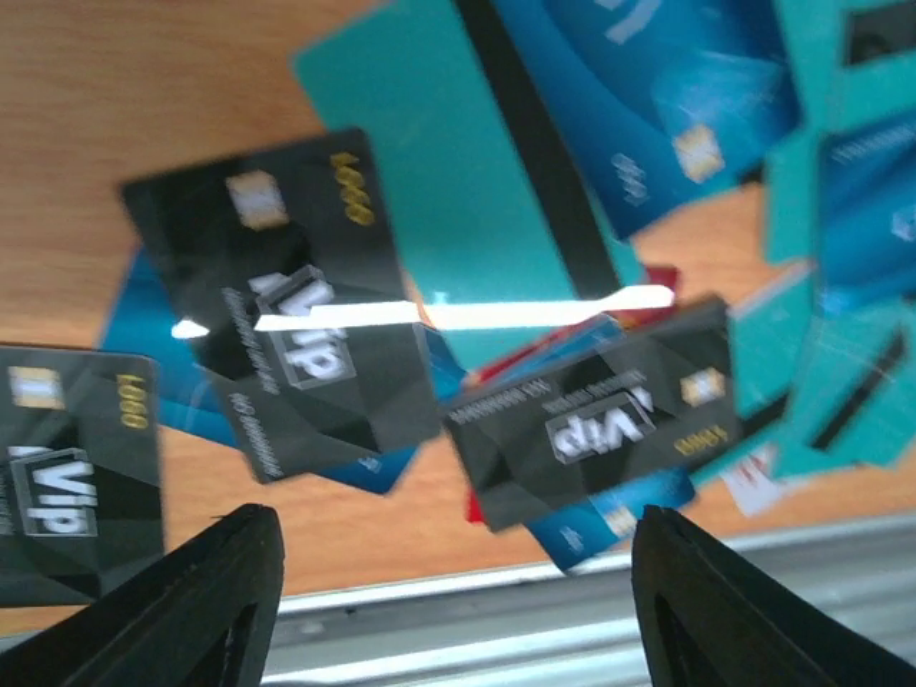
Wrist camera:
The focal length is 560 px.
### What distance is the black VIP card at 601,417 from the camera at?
16.5 centimeters.

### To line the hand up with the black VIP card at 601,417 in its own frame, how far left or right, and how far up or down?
Right 4.2 centimeters, then down 2.1 centimeters.

